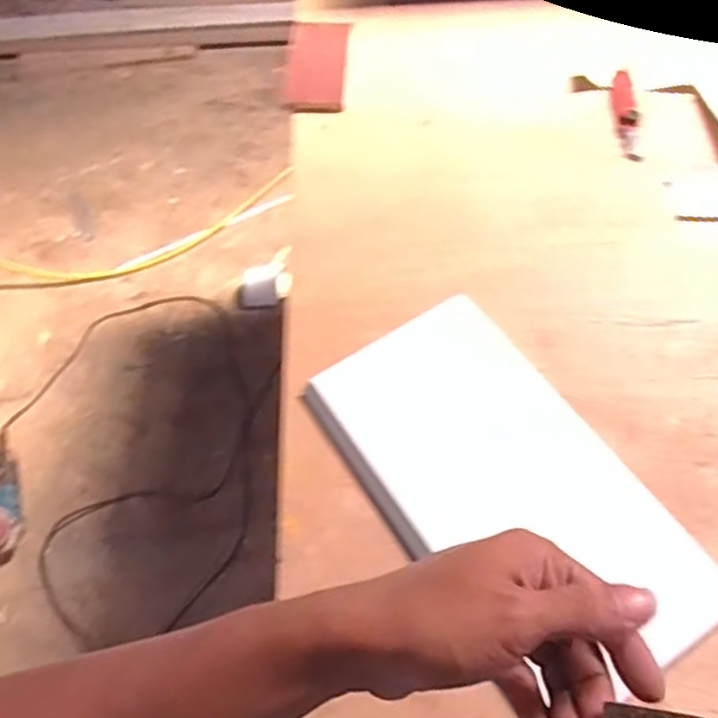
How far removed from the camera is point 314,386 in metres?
0.696

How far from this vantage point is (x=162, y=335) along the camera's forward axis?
174.8 cm

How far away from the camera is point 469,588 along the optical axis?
287 millimetres

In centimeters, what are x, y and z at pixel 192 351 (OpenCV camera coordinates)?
(-42.5, -1.9, 173.8)

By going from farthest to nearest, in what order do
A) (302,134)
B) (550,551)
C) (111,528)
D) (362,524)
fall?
(111,528) > (302,134) > (362,524) > (550,551)

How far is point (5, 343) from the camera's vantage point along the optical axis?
1756 mm

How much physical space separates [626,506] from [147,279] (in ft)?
5.064

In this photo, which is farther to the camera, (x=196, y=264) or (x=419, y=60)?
(x=196, y=264)

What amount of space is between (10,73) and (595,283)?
233.4 cm

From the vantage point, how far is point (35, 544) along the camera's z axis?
146.4cm

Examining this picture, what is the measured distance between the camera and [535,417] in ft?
2.208

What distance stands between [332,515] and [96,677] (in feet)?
1.148

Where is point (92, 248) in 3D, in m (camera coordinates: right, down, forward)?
(-0.745, -0.310, 1.913)

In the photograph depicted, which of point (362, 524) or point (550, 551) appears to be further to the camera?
point (362, 524)

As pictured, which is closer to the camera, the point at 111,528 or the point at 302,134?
the point at 302,134

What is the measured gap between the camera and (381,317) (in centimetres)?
77.9

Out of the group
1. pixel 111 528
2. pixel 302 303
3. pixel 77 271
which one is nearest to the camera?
pixel 302 303

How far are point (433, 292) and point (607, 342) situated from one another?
20.1 cm

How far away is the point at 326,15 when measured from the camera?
1.050 metres

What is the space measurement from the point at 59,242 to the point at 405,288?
146.9cm

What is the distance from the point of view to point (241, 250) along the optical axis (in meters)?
1.945

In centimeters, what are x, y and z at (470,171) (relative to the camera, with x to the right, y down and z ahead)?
(14.9, -24.9, 90.8)

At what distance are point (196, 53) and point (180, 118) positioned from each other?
10.40 inches
